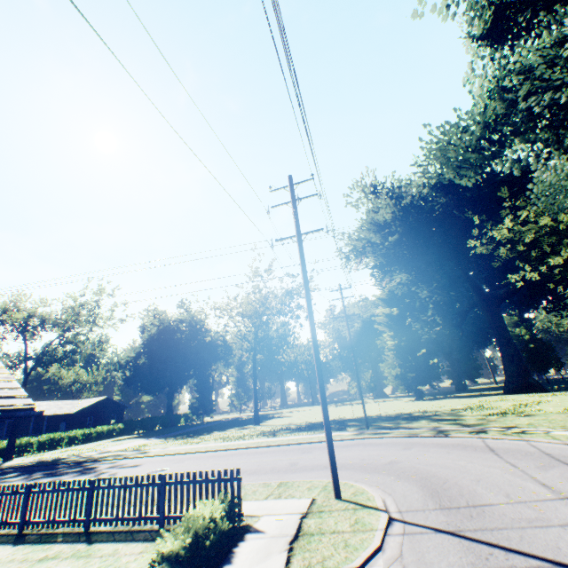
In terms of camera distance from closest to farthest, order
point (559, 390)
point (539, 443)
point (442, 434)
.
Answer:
point (539, 443) < point (442, 434) < point (559, 390)

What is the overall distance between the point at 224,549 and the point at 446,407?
105 feet

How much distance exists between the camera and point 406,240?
126 ft

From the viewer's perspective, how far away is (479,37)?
14.8 metres

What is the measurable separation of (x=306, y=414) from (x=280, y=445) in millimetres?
28123

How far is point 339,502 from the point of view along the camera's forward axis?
7.91 meters

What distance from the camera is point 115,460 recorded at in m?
21.6

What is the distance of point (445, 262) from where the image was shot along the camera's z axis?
120 feet

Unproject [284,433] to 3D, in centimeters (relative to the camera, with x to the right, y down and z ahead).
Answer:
(4, 1314, 2495)

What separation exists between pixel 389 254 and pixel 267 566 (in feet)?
110

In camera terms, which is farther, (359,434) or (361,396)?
(361,396)

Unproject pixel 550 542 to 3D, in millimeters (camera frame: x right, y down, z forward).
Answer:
(4842, 4697, 5156)

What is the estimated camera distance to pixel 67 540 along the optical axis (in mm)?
7852

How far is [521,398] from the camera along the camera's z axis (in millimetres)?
30641

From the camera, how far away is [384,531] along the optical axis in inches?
241

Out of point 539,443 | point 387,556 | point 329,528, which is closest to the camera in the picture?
point 387,556

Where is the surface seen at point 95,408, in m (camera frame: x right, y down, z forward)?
(-32.91, 21.76, 49.56)

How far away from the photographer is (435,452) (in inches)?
493

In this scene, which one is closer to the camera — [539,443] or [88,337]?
[539,443]

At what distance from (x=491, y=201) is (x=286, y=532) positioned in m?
39.1

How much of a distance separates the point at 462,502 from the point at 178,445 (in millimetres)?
25318

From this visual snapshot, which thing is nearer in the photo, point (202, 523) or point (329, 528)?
point (202, 523)

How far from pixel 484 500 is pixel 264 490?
6484 millimetres
